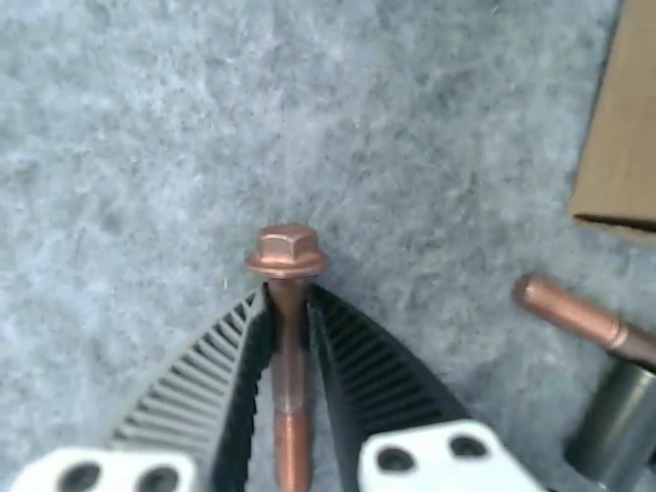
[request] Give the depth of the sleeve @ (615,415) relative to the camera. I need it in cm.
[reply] around 12.5 centimeters
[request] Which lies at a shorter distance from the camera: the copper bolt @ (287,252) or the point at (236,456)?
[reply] the point at (236,456)
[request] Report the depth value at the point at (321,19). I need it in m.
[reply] around 0.120 meters
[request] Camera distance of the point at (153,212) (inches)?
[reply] around 4.7 inches
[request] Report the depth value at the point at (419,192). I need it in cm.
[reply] around 12.7 centimeters
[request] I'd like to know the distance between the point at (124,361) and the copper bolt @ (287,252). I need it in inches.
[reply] around 2.1 inches
